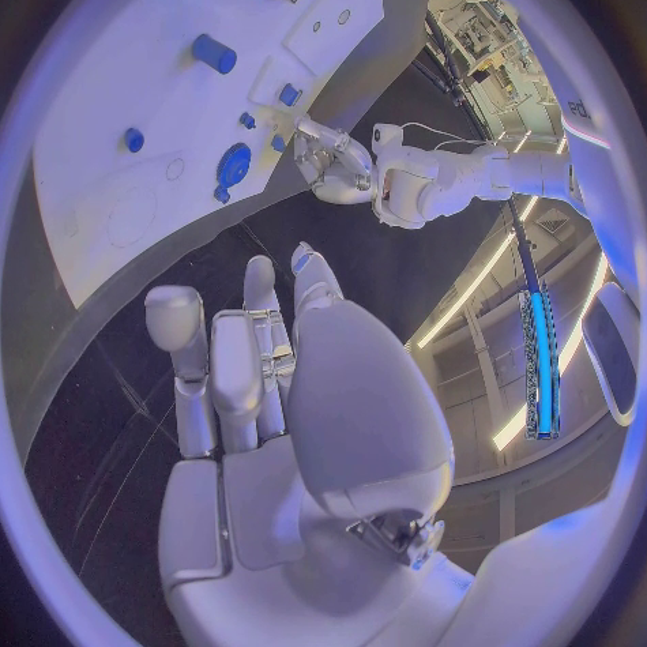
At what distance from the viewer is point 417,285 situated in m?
1.150

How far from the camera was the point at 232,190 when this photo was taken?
0.886 ft

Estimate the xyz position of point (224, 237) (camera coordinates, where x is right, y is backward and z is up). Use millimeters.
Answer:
(-501, -808, 349)

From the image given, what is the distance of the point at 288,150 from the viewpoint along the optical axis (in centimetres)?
32.9

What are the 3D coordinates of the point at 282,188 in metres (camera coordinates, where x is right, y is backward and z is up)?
(-0.120, -0.482, 0.322)

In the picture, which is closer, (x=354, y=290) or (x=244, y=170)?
(x=244, y=170)

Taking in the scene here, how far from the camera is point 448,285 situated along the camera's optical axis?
3.740 ft

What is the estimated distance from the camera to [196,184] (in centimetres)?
18.1

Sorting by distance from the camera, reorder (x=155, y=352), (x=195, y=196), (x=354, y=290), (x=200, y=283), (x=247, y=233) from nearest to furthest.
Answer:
(x=195, y=196)
(x=155, y=352)
(x=200, y=283)
(x=247, y=233)
(x=354, y=290)

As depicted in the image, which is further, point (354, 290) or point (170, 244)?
point (354, 290)

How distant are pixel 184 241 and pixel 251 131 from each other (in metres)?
0.178

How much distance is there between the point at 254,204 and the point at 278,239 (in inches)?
26.35

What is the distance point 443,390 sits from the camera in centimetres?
243.8

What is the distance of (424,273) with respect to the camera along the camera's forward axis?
1124 millimetres

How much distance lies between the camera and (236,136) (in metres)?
0.180

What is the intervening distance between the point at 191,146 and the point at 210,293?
2.220 ft

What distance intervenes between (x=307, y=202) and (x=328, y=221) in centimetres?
15.5

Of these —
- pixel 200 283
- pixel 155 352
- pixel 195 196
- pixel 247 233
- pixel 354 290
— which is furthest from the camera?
pixel 354 290

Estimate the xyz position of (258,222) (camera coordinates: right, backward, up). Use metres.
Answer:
(-0.388, -0.991, 0.483)

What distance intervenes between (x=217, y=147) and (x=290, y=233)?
35.59 inches

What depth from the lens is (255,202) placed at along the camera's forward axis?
0.393 m

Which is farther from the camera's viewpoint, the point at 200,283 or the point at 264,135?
the point at 200,283

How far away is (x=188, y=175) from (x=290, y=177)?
376 millimetres
